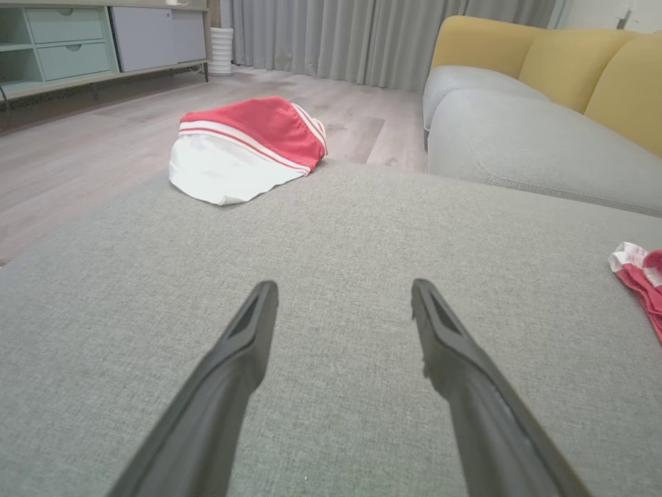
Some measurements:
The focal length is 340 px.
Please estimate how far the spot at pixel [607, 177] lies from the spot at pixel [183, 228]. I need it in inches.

28.8

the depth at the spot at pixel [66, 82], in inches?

64.4

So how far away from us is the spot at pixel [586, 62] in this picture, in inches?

57.0

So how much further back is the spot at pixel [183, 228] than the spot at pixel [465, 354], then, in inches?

8.9

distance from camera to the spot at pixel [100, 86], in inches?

86.8

